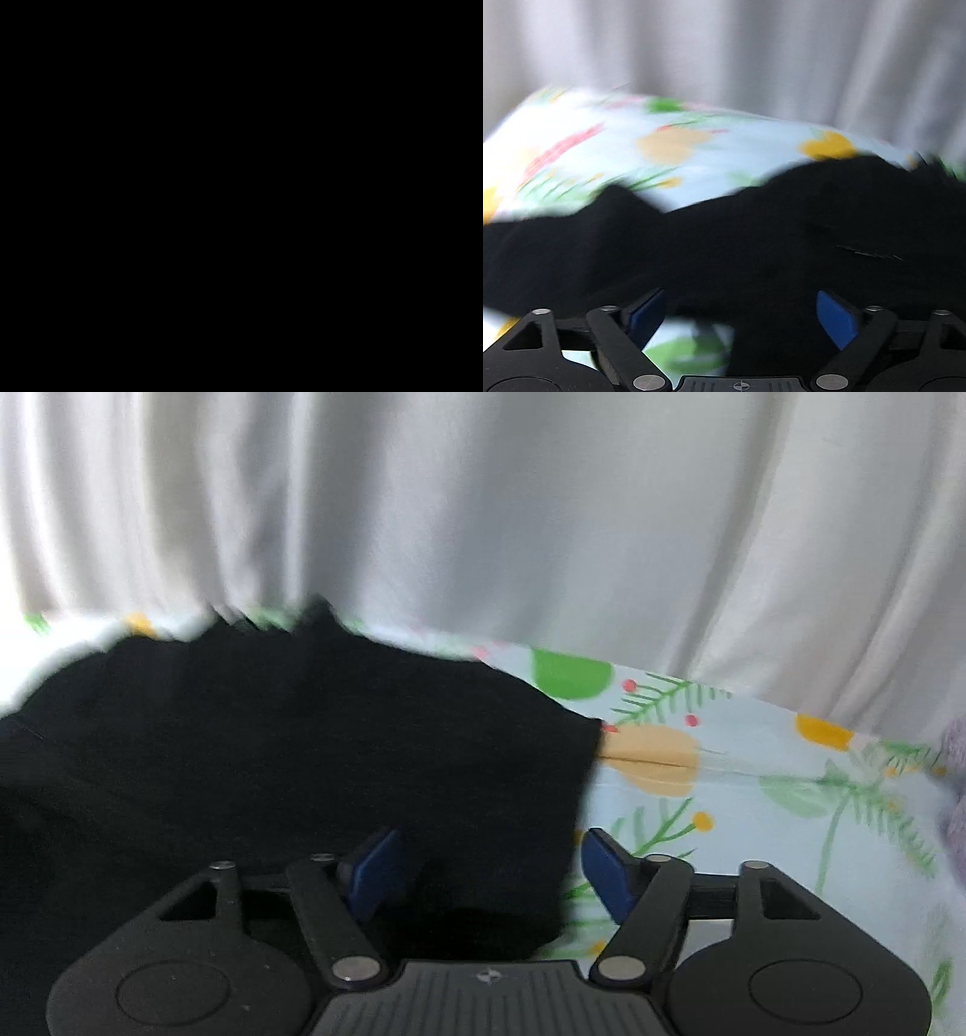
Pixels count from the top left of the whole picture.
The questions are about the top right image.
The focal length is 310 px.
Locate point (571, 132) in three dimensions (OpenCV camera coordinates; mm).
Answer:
(-208, -90, 382)

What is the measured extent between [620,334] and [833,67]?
35.0cm

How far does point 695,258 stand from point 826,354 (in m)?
0.12

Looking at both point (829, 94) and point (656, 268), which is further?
point (829, 94)

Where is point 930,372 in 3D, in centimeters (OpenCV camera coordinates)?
(4.8, 4.1, 5.2)

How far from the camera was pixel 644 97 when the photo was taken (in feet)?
1.41

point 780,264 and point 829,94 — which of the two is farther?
point 829,94

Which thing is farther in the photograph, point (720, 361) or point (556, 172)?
point (556, 172)

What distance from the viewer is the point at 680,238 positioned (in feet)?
0.80

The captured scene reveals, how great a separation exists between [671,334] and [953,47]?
38.7 cm

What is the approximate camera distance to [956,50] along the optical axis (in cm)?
24.4

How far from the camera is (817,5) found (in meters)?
0.28

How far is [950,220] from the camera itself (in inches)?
10.02

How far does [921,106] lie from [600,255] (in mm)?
378

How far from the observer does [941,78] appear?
0.28 m

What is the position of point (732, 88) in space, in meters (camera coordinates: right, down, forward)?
(0.009, -0.138, 0.383)

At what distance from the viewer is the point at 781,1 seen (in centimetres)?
29.1

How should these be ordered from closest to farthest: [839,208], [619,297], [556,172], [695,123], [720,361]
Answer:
[720,361] → [619,297] → [839,208] → [556,172] → [695,123]

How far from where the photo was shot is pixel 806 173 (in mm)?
295

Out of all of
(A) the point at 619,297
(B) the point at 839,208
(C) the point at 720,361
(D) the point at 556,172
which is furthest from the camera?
(D) the point at 556,172

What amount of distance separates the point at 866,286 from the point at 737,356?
0.10 m

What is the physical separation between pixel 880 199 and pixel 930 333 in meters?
0.22

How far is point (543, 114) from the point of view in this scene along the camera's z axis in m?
0.42
